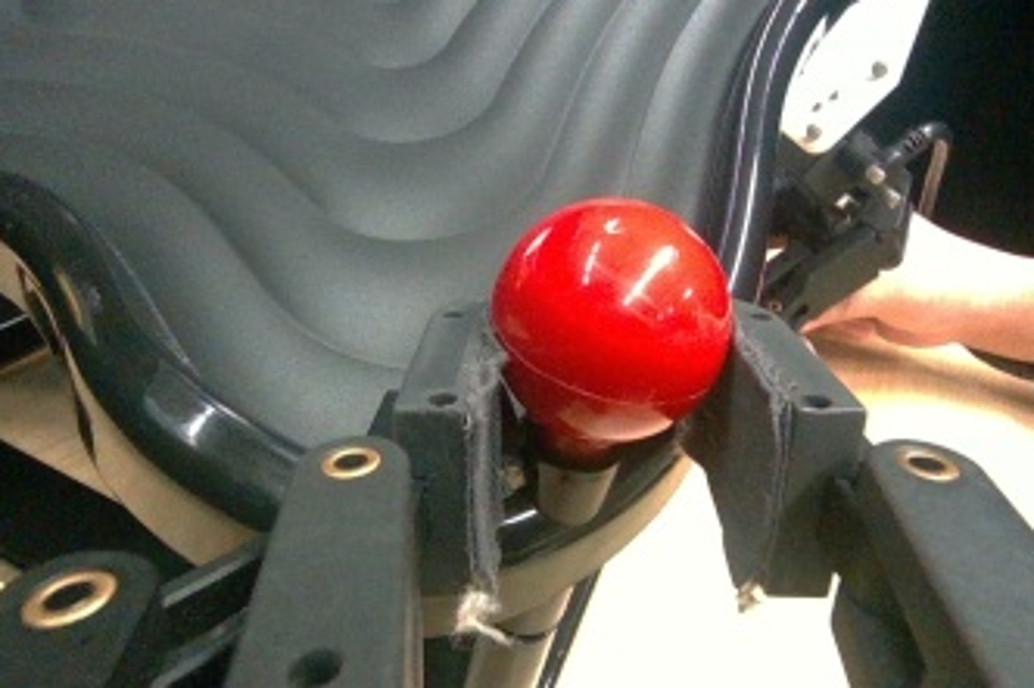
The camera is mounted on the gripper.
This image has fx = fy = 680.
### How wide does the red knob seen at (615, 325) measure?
about 3.0cm

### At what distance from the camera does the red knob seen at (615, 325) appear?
about 8.4cm

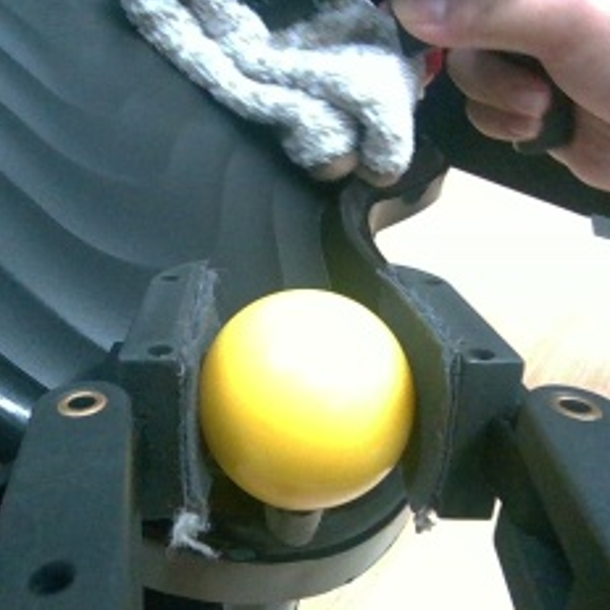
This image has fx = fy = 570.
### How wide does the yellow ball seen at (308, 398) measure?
about 3.4cm

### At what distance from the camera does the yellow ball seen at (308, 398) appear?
about 8.0cm

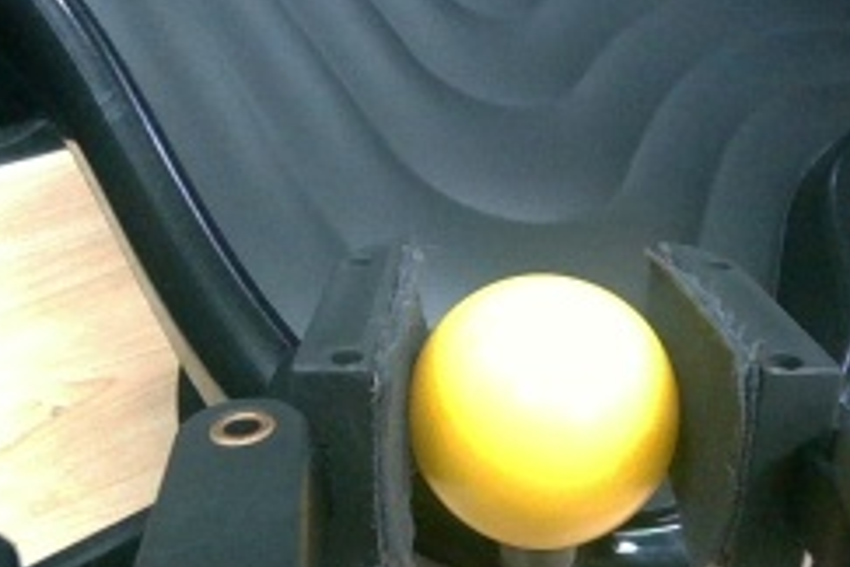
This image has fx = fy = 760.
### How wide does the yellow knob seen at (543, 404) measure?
about 3.1cm

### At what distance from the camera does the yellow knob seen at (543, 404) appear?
about 7.8cm

